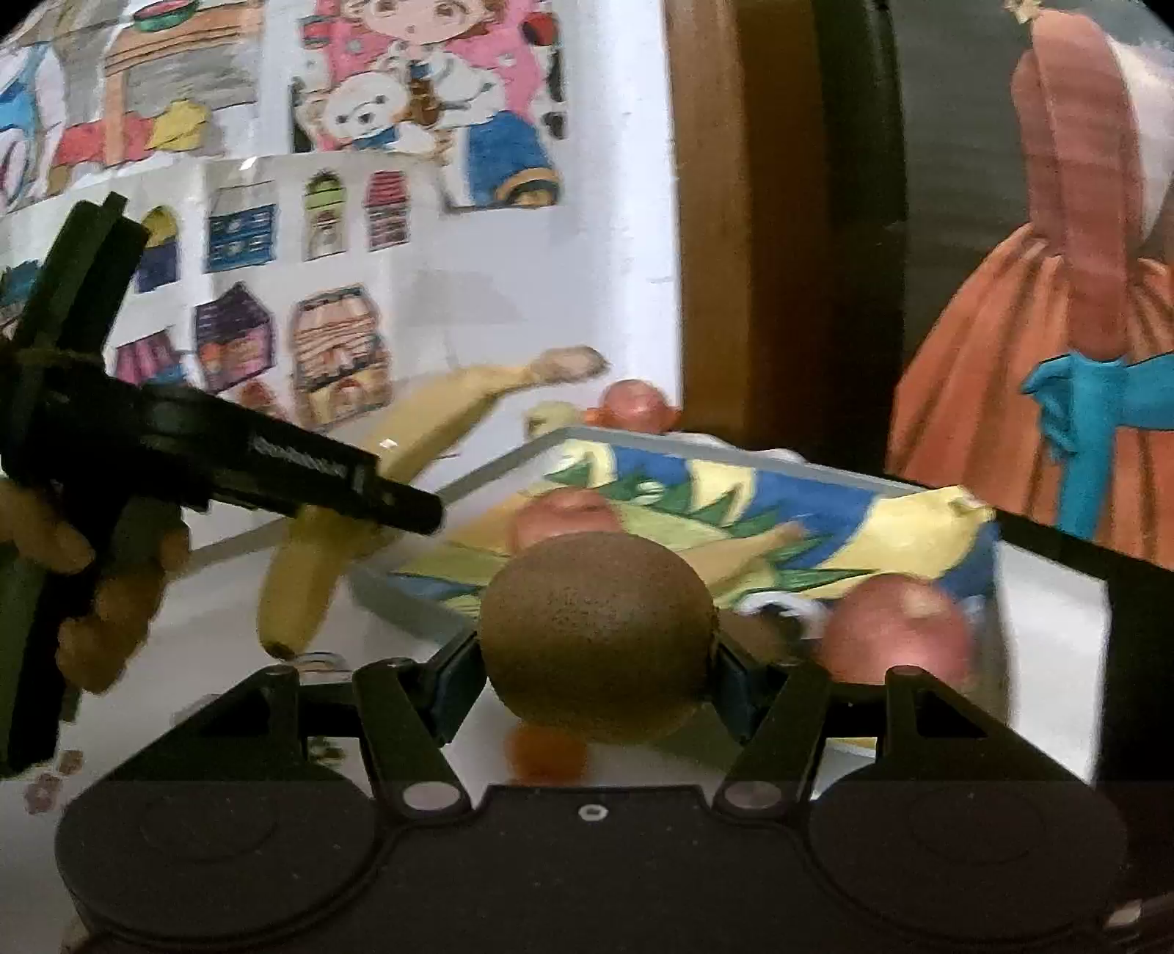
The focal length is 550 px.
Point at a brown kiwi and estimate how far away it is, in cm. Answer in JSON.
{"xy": [596, 627], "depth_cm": 10.8}
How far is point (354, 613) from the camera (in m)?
0.309
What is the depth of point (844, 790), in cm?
5.3
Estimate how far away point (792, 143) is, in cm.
45.2
